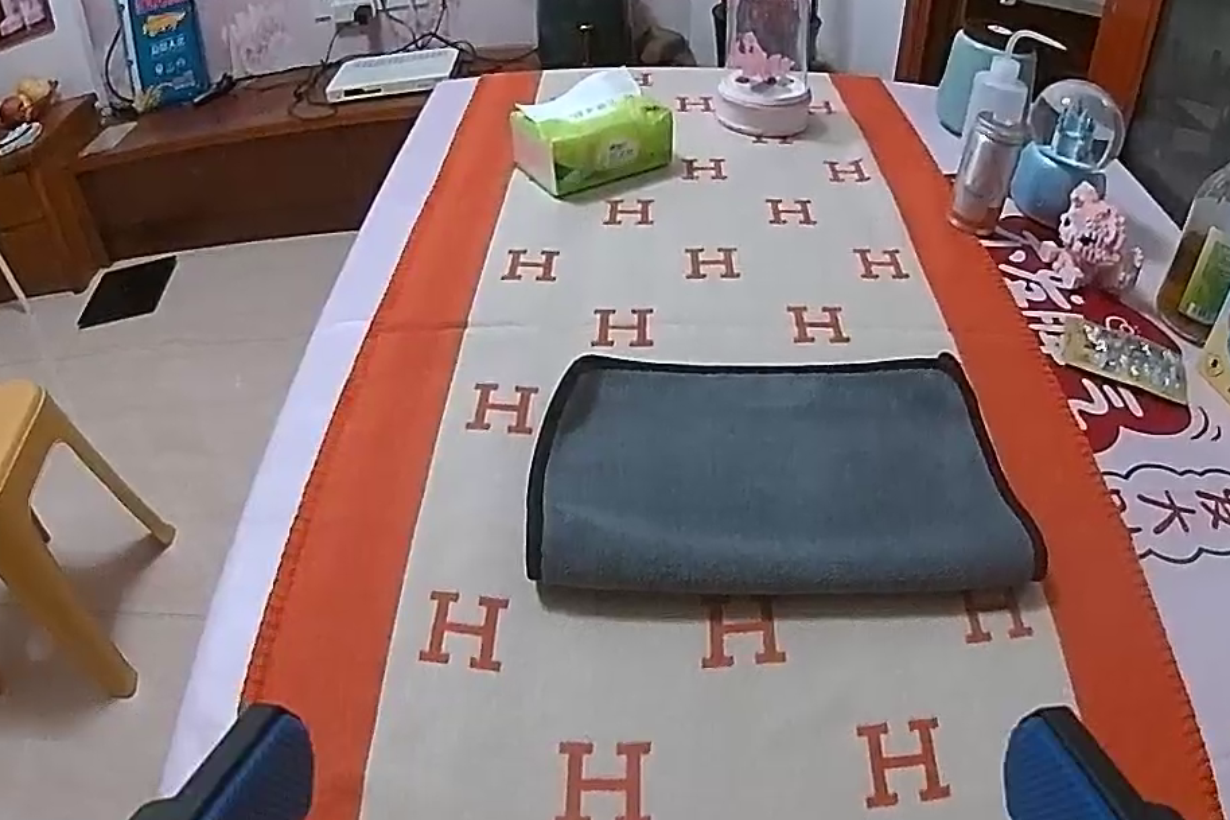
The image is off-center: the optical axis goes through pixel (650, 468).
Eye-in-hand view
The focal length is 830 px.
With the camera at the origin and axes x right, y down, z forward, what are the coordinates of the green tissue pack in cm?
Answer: [-4.7, -32.1, 72.7]
